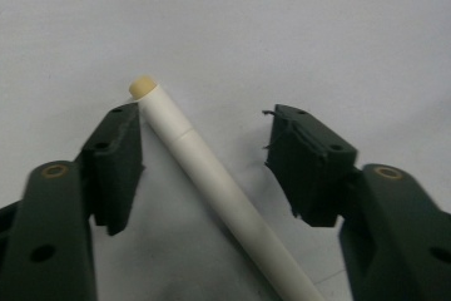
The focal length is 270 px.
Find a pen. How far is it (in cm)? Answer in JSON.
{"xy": [217, 182], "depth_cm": 10.3}
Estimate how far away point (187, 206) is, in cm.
11.0
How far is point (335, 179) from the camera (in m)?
0.075
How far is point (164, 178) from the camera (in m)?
0.111
